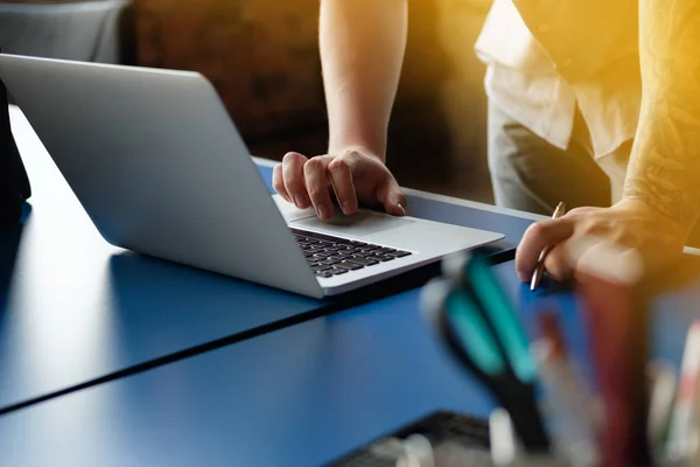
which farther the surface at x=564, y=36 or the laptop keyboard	the surface at x=564, y=36
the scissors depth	94 cm
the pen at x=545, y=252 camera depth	159 cm
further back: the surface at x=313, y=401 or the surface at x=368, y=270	the surface at x=368, y=270
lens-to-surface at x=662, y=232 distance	168 cm
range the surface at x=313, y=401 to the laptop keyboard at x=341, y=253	36 cm
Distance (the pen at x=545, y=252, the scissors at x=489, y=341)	66 cm
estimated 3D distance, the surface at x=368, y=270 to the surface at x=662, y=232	35 cm
